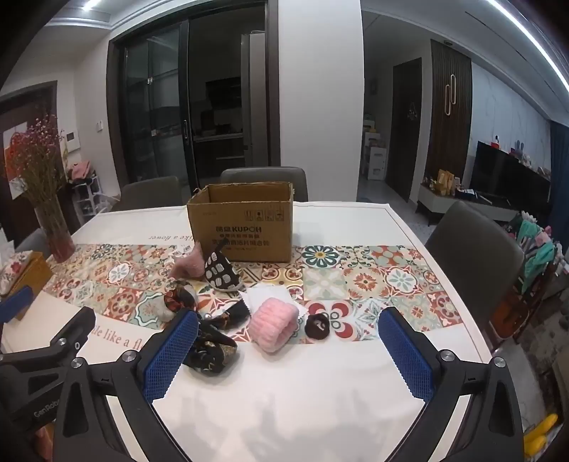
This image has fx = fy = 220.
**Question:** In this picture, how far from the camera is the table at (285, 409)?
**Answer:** 24.2 cm

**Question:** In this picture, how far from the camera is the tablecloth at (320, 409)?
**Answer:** 24.0 cm

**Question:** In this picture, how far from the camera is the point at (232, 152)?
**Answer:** 327.9 cm

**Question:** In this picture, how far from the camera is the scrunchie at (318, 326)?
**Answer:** 35.7 cm

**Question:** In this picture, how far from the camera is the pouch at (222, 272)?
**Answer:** 41.6 cm

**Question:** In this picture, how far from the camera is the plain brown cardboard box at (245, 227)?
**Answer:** 46.0 cm

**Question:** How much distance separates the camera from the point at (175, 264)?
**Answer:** 42.9 cm

